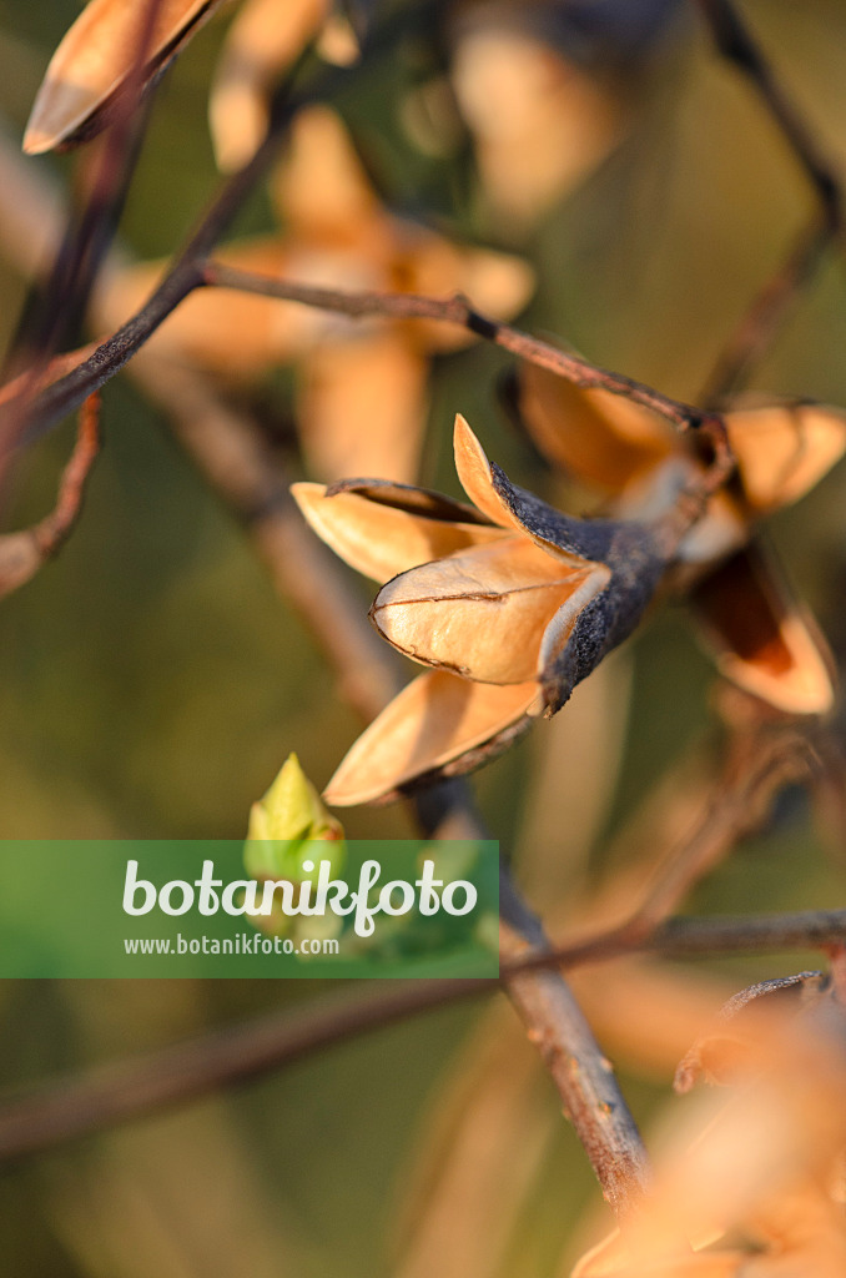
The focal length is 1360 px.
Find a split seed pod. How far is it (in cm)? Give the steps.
Pixel: (477, 613)
Edges: (327, 796), (558, 513)
Size in the image = √((558 - 327)² + (796 - 513)²) = 365 px
Actual size ≈ 1.4 cm
Distance from the camera = focal length · actual size / size in the image = 1360 · 1.4 / 365 = 5.2 cm
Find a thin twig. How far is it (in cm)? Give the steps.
Pixel: (461, 318)
Edges: (211, 261), (705, 414)
Size in the image = √((705 - 211)² + (414 - 261)²) = 517 px
Actual size ≈ 2.1 cm
Distance from the camera = focal length · actual size / size in the image = 1360 · 2.1 / 517 = 5.5 cm
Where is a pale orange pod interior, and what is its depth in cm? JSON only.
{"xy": [483, 607], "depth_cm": 5.1}
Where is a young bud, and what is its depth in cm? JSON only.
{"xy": [290, 828], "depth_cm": 5.6}
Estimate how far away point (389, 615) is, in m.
0.049
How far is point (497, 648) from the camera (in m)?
0.051
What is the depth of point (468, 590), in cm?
5.0
